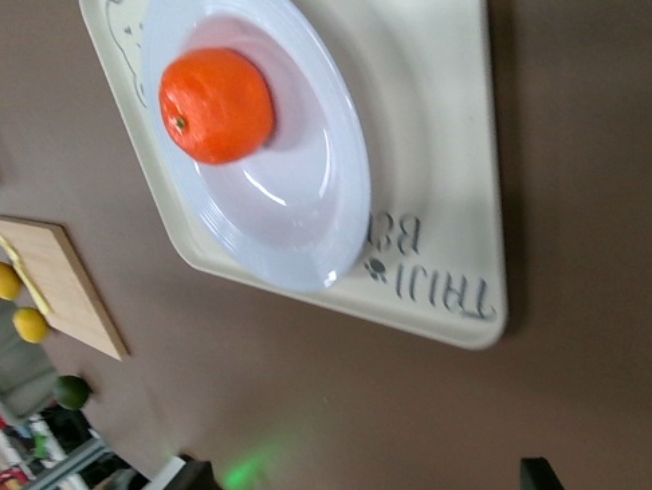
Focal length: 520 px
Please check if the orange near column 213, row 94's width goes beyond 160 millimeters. No.
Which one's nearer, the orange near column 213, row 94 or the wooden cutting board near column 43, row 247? orange
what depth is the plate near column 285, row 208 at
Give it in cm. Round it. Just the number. 41
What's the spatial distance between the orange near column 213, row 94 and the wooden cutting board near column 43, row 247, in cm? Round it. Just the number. 69
